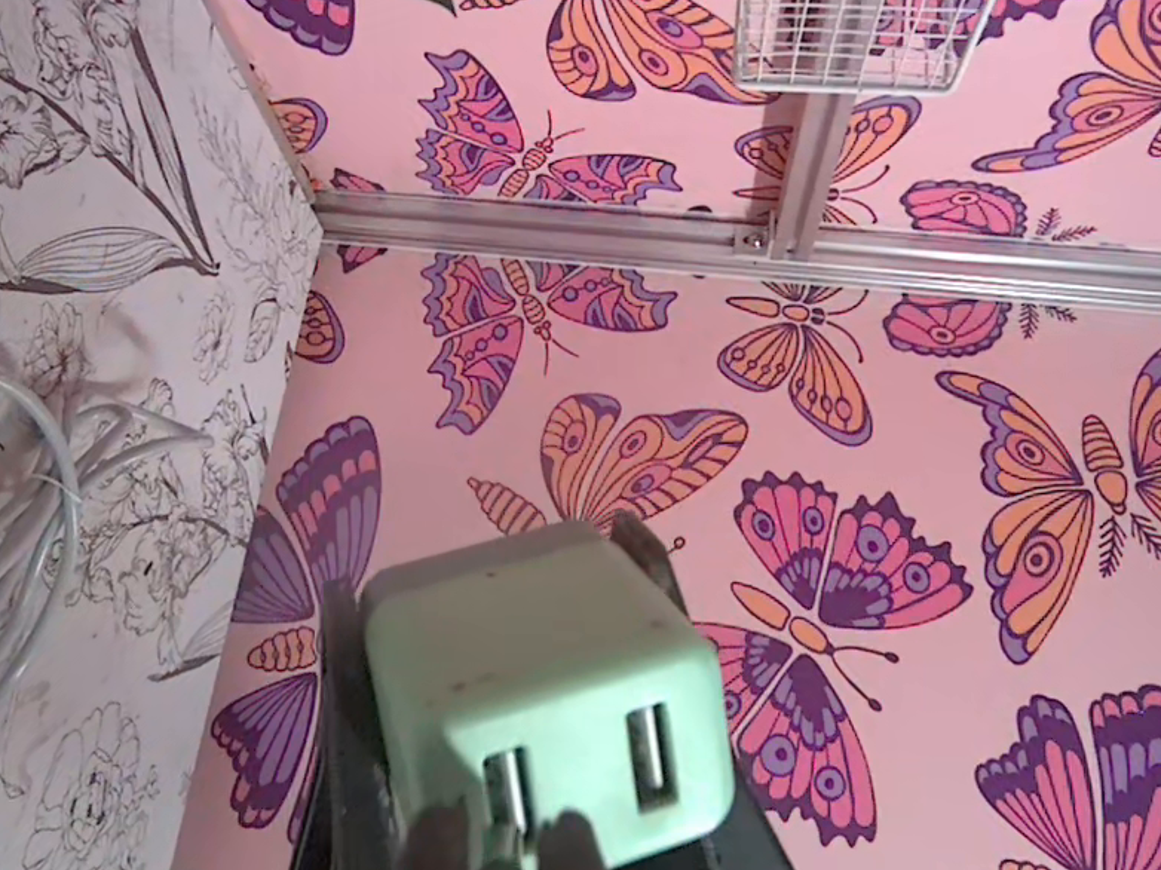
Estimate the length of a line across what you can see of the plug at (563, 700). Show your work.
Actual size ≈ 4.2 cm
Edge pixels: (383, 734), (718, 671)
Size in pixels = √((718 − 383)² + (734 − 671)²) = 341 px
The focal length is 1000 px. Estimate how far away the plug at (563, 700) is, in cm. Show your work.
Distance from the camera = focal length × actual size / size in pixels = 1000 × 4.2 / 341 = 12.3 cm
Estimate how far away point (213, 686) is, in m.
0.720
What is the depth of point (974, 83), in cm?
65.5
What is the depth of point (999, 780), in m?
0.672
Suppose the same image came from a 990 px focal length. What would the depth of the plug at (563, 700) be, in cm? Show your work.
Distance from the camera = focal length × actual size / size in pixels = 990 × 4.2 / 341 = 12.2 cm
